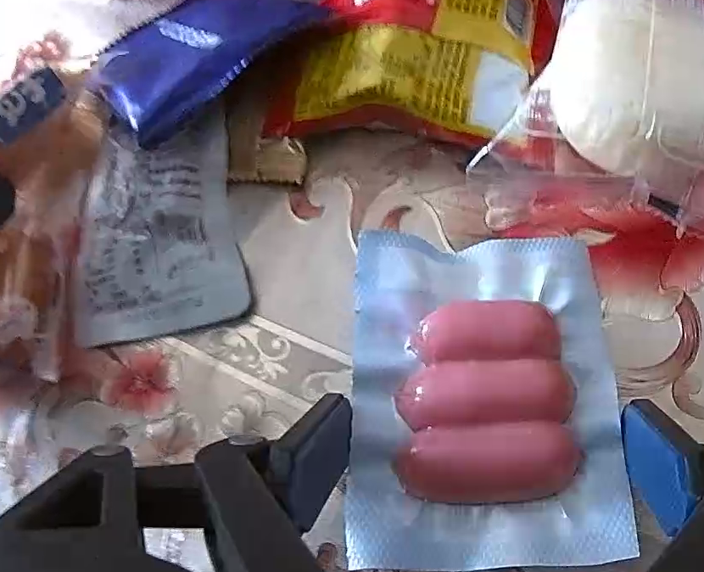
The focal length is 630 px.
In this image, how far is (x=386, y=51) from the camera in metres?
0.187

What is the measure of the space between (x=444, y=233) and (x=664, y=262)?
0.067 metres

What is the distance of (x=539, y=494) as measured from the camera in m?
0.128

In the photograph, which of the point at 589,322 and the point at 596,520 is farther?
the point at 589,322

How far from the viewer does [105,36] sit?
0.858 feet

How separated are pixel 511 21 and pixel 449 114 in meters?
0.045

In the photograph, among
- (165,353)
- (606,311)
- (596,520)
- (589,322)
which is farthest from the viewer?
(165,353)

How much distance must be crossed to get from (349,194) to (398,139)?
2.5 cm

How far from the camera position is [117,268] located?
204 millimetres

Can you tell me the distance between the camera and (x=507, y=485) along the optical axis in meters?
0.129

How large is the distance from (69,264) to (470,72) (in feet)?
0.491

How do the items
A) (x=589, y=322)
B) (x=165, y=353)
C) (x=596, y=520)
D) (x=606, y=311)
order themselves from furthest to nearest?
(x=165, y=353) > (x=606, y=311) > (x=589, y=322) > (x=596, y=520)

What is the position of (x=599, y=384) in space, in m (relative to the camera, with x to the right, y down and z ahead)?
(0.056, 0.023, 0.137)

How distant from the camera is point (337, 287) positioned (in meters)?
0.190

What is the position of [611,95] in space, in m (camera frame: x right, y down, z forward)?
(0.067, -0.050, 0.151)

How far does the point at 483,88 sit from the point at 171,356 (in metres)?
0.128

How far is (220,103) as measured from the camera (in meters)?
0.213

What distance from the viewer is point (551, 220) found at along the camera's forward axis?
7.15 inches

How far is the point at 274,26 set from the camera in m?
0.197

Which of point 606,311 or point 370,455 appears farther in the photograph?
point 606,311

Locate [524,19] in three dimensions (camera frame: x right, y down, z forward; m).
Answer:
(0.057, -0.092, 0.198)

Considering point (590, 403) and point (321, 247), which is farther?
point (321, 247)

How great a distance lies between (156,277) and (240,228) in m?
0.032
